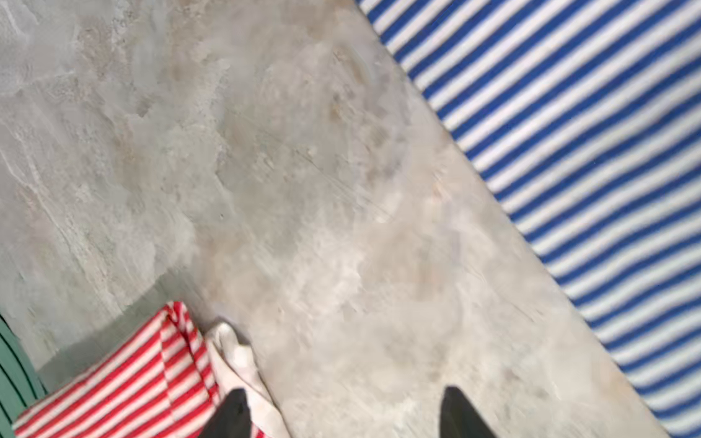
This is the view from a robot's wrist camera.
**Question:** Going by depth from the camera, is the point at (0, 8) the nearer one relative to the point at (654, 264)?
**Answer:** no

**Question:** Give me the depth of the point at (22, 150). No need to be exact.
**Answer:** 29 centimetres

**Question:** distance from camera to the point at (578, 234)? No need to be exact.
**Answer:** 16 centimetres

**Question:** Please report the distance between the lens and the point at (538, 332). No need to be exact.
**Answer:** 18 centimetres

**Question:** Looking from the camera, how much further away is the point at (239, 142) than the point at (486, 159)? No need to be exact.
**Answer:** 5 centimetres

**Question:** Estimate, in the real 3D scene, the distance from the point at (0, 8) to the point at (578, 234). No need to be exact.
**Answer:** 36 centimetres

